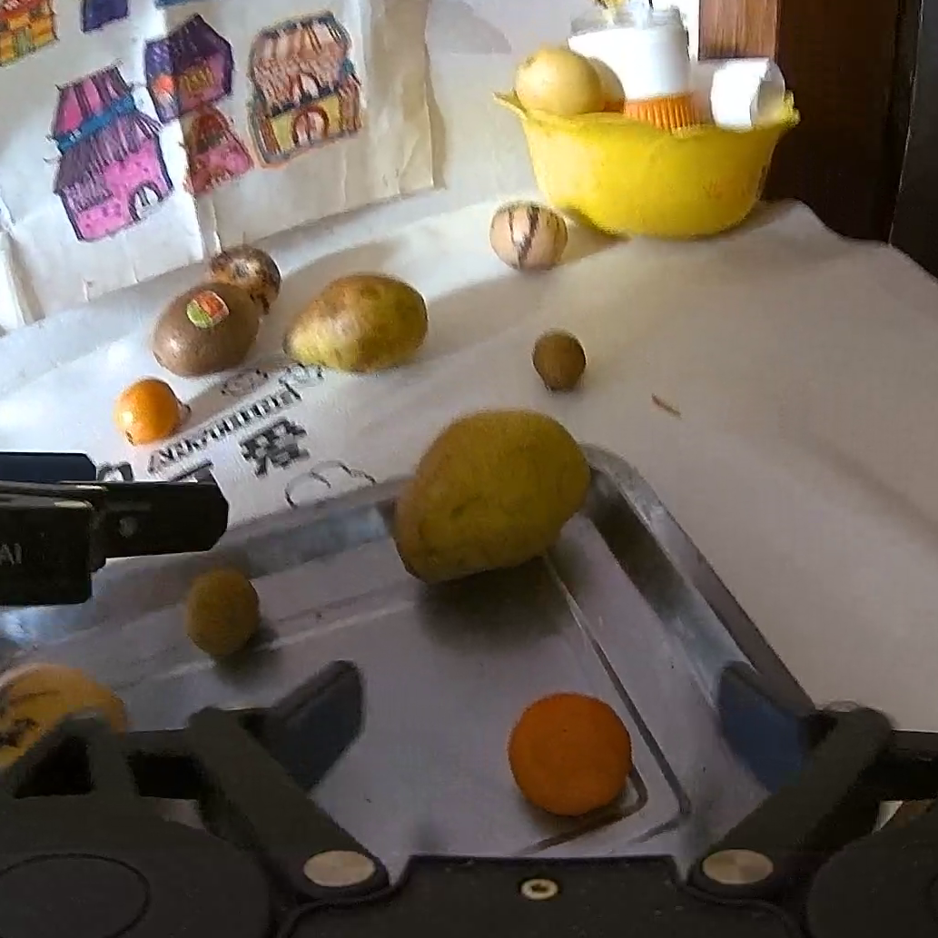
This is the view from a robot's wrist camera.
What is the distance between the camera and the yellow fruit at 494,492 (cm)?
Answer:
About 21.7 centimeters.
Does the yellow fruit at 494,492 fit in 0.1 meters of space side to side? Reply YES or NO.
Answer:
YES.
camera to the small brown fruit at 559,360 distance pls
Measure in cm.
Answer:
About 31.7 centimeters.
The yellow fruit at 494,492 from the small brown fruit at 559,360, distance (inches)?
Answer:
About 4.8 inches.
